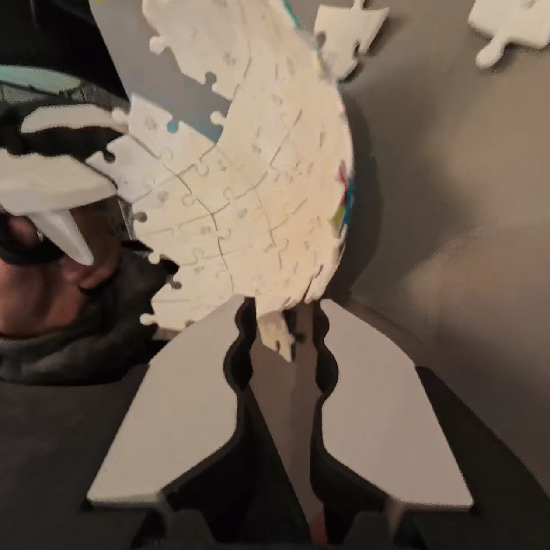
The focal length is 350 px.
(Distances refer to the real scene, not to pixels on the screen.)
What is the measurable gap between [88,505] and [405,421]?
0.210ft

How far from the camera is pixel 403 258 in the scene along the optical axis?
0.424ft

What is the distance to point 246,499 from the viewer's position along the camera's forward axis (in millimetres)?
218

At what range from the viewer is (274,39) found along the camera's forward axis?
4.66 inches

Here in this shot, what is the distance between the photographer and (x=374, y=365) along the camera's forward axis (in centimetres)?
9.0

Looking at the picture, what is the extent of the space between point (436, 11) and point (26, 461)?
1.066 feet

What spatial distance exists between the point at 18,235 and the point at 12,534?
188mm

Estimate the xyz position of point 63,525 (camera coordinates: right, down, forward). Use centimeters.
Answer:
(-3.5, 4.1, 5.3)

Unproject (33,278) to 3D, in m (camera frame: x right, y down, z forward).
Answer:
(-0.165, 0.006, 0.248)

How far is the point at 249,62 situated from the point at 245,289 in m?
0.084

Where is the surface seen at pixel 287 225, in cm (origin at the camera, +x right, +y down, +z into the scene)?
(0.5, -1.8, 15.0)

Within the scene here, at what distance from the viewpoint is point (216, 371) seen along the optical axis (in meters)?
0.087

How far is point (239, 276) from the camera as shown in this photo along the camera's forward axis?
0.168 meters

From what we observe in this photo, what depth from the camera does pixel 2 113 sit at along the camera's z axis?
0.731 feet

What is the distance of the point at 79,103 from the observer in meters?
0.219

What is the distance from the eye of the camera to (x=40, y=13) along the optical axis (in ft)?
2.884
